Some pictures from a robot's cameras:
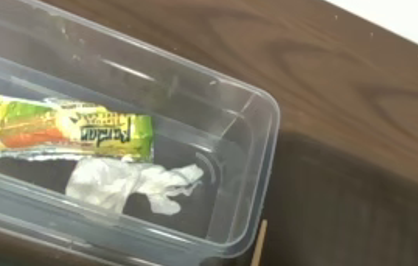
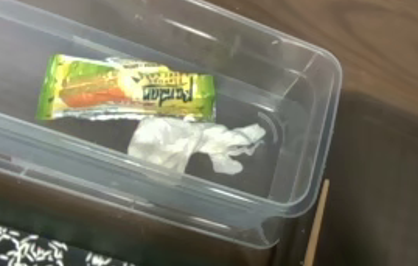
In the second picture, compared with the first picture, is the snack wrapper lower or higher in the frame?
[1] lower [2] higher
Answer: 2
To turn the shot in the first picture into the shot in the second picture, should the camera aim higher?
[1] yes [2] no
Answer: 2
